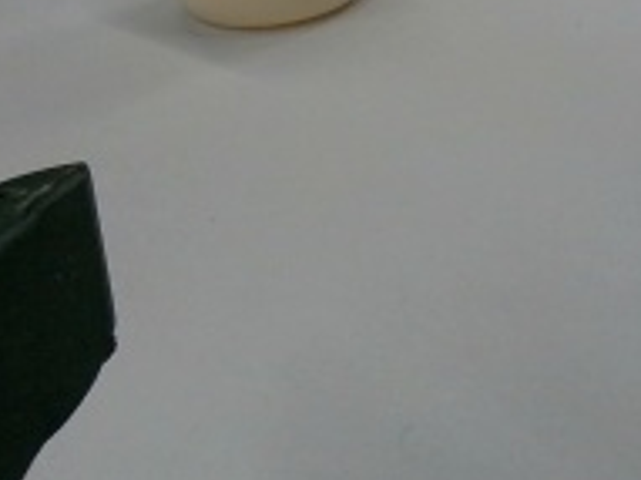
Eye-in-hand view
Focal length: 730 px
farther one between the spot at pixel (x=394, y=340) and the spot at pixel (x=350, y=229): the spot at pixel (x=350, y=229)
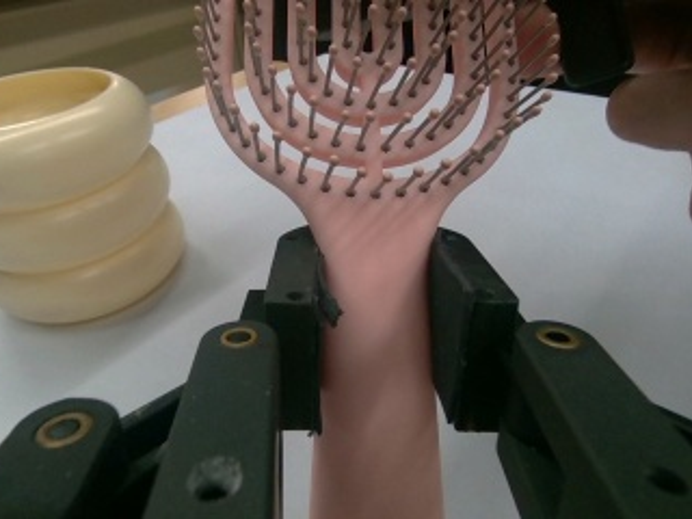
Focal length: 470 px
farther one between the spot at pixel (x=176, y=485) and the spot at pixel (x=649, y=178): the spot at pixel (x=649, y=178)
